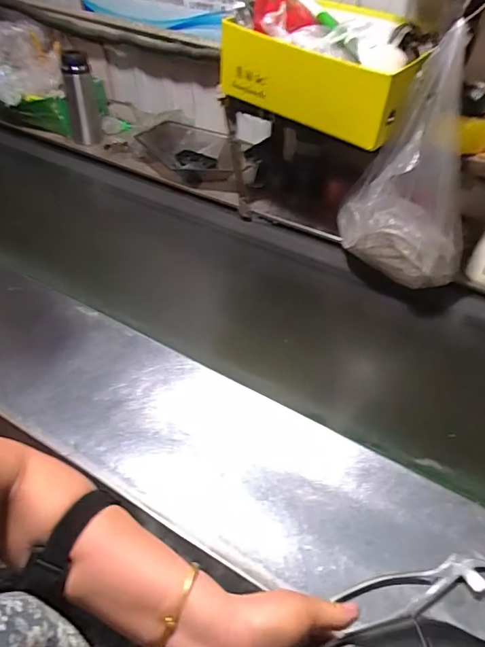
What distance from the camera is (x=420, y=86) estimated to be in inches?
28.06

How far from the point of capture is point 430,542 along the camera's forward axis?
21.33 inches

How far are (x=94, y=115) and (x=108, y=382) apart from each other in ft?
3.100

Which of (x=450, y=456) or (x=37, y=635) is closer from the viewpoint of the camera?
(x=37, y=635)

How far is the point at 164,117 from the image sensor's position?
48.84 inches

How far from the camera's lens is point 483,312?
896 millimetres

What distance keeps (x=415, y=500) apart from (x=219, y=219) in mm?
738

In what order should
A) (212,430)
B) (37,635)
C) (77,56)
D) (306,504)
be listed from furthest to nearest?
(77,56) > (212,430) > (306,504) > (37,635)

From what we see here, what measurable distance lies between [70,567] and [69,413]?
1.046 feet

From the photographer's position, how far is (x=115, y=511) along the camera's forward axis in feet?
1.281

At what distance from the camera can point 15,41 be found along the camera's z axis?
1.303 metres

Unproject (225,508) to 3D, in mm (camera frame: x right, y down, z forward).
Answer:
(-21, 224, 560)

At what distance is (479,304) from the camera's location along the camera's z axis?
90.4 cm

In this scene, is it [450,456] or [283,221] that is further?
[283,221]

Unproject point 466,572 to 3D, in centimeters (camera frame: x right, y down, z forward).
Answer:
(25.1, 27.9, 51.7)

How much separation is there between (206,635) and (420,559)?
305mm

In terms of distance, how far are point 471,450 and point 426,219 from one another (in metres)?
0.395

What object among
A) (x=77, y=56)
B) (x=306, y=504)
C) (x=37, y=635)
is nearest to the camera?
(x=37, y=635)

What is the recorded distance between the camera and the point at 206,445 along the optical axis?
2.054ft

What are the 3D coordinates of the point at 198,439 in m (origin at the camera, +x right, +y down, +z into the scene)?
(-0.061, 0.158, 0.630)

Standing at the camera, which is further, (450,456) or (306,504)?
(450,456)

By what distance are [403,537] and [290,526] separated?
133 millimetres

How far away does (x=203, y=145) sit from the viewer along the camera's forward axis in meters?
1.288
